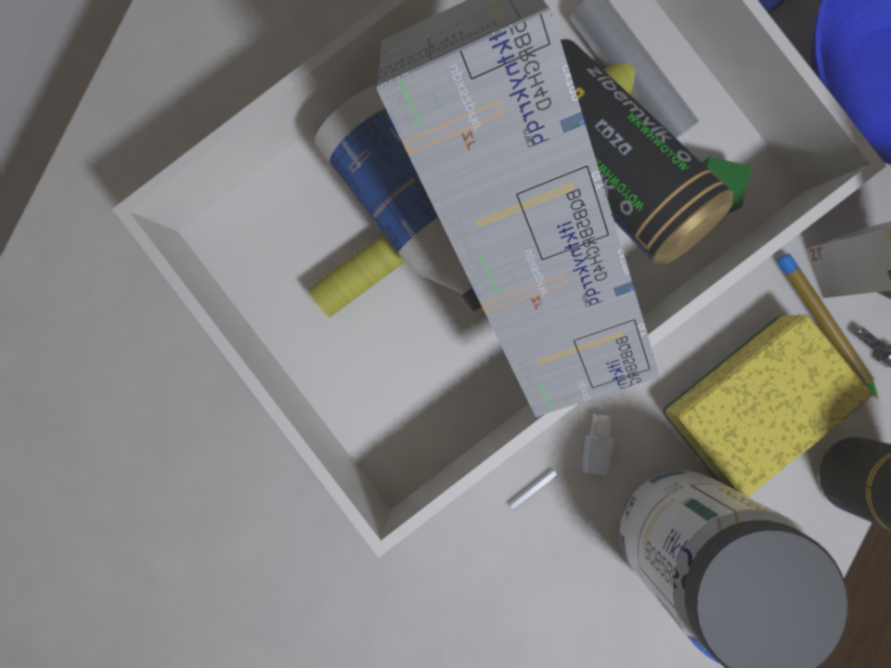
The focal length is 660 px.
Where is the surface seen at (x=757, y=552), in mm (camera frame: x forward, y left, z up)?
(330, -157, -110)

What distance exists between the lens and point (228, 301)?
45.4 cm

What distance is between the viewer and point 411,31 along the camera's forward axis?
29.7cm

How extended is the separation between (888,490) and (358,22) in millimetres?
418

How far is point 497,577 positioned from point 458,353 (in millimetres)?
160

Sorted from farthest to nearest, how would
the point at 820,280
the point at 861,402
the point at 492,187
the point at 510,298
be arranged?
the point at 820,280
the point at 861,402
the point at 510,298
the point at 492,187

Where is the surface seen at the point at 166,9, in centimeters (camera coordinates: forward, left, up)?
(46.6, 19.8, 23.1)

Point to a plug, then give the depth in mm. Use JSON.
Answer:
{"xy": [598, 446], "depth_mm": 449}

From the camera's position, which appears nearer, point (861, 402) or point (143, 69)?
point (861, 402)

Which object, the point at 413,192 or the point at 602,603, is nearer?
the point at 413,192

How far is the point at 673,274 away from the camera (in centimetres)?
46.1

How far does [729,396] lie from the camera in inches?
16.79

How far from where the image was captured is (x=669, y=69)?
0.46 metres

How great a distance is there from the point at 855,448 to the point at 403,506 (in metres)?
0.30

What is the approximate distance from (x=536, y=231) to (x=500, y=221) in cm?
1.8

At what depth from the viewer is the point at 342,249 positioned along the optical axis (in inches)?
18.16

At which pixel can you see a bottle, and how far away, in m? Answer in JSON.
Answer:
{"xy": [392, 189], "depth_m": 0.383}

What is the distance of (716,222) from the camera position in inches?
14.10

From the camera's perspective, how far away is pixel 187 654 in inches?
18.16
